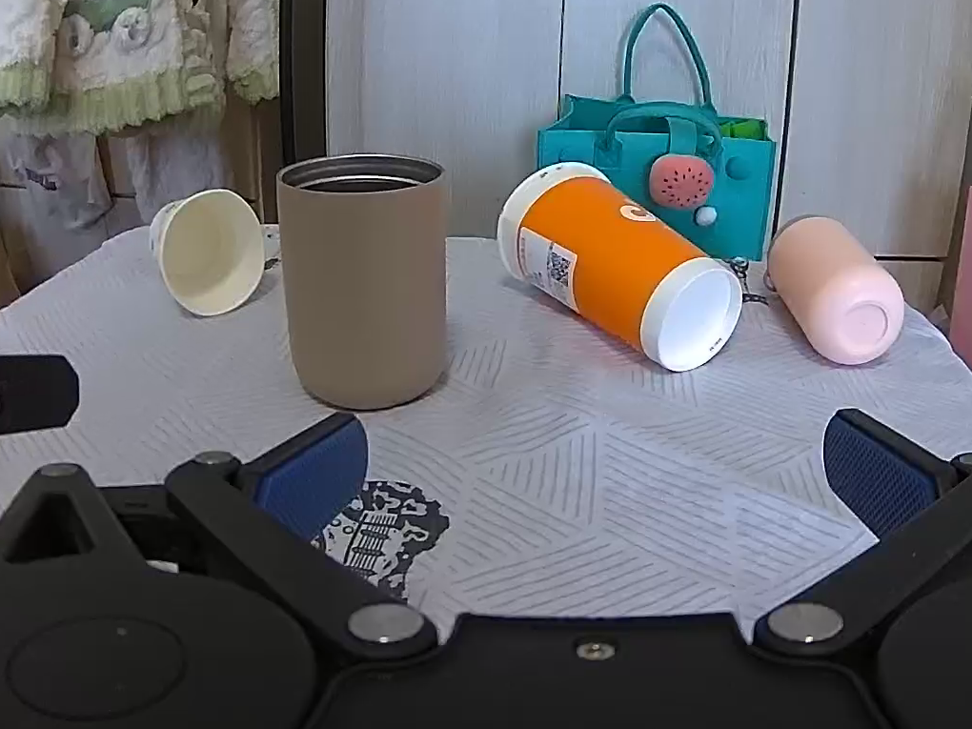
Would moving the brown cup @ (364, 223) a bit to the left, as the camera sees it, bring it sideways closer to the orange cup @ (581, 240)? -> no
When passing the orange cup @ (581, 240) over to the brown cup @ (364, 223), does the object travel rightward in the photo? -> no
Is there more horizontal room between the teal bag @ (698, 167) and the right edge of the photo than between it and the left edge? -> no
